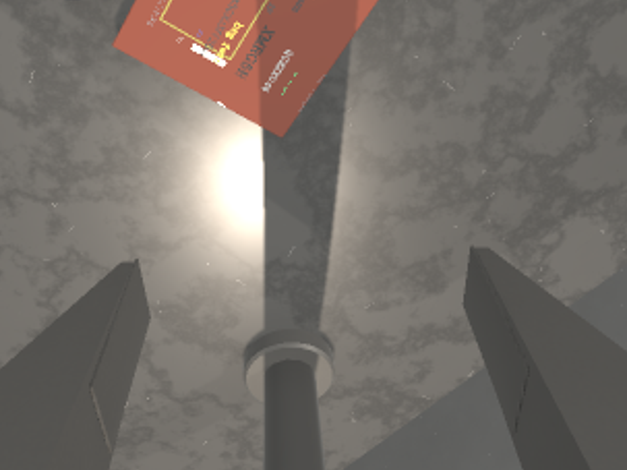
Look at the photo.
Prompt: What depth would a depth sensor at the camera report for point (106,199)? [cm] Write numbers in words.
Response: Forty-seven centimetres

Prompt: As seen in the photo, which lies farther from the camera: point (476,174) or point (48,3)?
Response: Point (476,174)

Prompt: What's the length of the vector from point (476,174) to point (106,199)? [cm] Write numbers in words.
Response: Thirty-one centimetres

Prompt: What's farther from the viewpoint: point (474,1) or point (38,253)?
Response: Point (38,253)

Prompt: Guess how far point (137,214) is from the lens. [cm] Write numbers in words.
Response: Forty-eight centimetres

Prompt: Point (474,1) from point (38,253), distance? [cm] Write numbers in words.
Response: Forty-one centimetres

